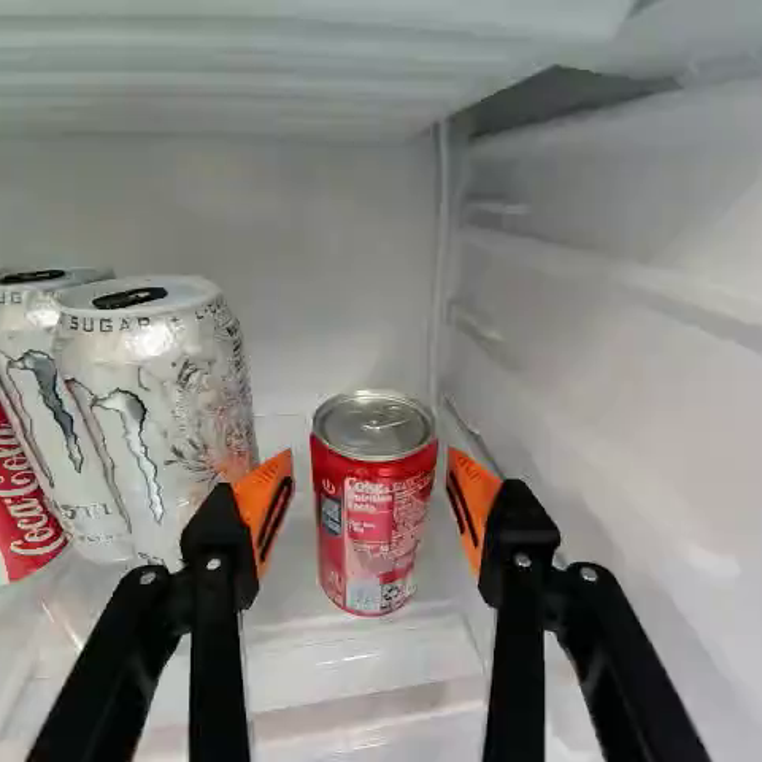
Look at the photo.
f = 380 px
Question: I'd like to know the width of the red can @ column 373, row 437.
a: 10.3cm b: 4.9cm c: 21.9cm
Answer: b

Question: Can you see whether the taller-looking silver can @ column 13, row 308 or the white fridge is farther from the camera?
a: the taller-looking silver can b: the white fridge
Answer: b

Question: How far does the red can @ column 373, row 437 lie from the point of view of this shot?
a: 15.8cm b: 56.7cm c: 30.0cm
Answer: a

